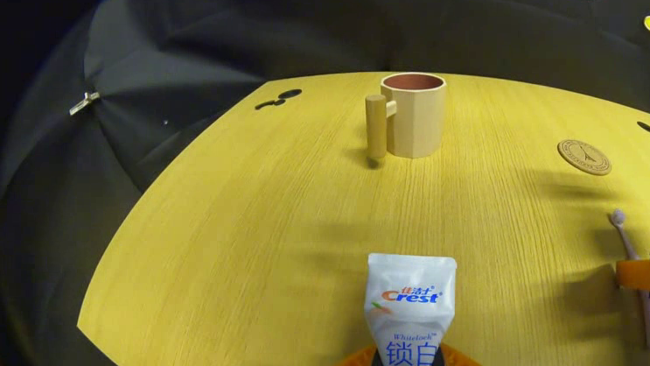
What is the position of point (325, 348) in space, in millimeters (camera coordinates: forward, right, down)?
(173, -9, 134)

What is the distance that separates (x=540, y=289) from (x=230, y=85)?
0.811m

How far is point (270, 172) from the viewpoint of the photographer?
370mm

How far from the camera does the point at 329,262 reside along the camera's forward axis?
0.780 feet

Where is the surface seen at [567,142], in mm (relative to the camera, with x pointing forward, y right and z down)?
(305, 354, -90)

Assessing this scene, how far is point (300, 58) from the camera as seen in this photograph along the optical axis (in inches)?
25.08

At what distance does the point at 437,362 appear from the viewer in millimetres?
95

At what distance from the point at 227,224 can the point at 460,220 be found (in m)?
0.252

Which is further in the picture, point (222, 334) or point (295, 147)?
point (295, 147)

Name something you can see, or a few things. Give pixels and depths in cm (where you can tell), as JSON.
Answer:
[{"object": "beige cup", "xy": [413, 115], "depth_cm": 29.9}, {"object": "white toothpaste tube", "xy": [410, 316], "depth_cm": 11.4}, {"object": "toothbrush", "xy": [647, 316]}, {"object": "yellow table", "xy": [247, 255], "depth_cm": 26.6}]

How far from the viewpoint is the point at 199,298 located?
237 millimetres

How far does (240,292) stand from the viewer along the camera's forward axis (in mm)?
232

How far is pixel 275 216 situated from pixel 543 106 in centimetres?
52.2

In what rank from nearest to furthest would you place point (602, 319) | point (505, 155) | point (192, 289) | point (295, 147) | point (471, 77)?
point (602, 319), point (192, 289), point (505, 155), point (295, 147), point (471, 77)

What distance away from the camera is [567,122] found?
0.353 metres

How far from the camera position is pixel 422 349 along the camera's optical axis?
103 millimetres

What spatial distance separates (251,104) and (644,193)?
755 millimetres

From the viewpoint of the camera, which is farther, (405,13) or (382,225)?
(405,13)
